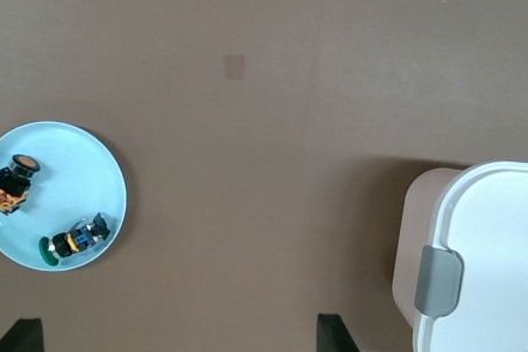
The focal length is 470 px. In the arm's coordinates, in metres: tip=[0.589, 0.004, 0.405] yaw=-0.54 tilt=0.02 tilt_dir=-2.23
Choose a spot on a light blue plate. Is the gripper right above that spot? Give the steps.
Light blue plate: at (79, 182)
Going straight down, the gripper lands at: (205, 164)
Error right in the picture ~ -0.156 m
Error up in the picture ~ -0.020 m
Picture right, in the arm's axes = (cos(yaw), sin(yaw)) = (cos(-0.54), sin(-0.54)) = (0.858, -0.514)
Picture up, in the arm's axes = (-sin(yaw), cos(yaw)) = (0.514, 0.858)
Move = error right * picture right + error up * picture up = -0.156 * (0.858, -0.514) + (-0.020) * (0.514, 0.858) = (-0.144, 0.063) m
Goal = tip + move = (0.589, 0.004) + (-0.144, 0.063) = (0.445, 0.067) m
Length of the move = sqrt((-0.144)**2 + 0.063**2) = 0.157 m
Lined up (within 0.02 m)? 0.157 >= 0.02, so no
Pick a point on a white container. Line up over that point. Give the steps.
White container: at (491, 286)
Going straight down, the gripper lands at: (205, 164)
Error right in the picture ~ 0.271 m
Error up in the picture ~ -0.100 m
Picture right, in the arm's axes = (cos(yaw), sin(yaw)) = (cos(-0.54), sin(-0.54)) = (0.858, -0.514)
Picture up, in the arm's axes = (-sin(yaw), cos(yaw)) = (0.514, 0.858)
Move = error right * picture right + error up * picture up = 0.271 * (0.858, -0.514) + (-0.100) * (0.514, 0.858) = (0.181, -0.225) m
Goal = tip + move = (0.589, 0.004) + (0.181, -0.225) = (0.770, -0.221) m
Length of the move = sqrt(0.181**2 + (-0.225)**2) = 0.289 m
Lined up to begin with (within 0.02 m)? 0.289 >= 0.02, so no
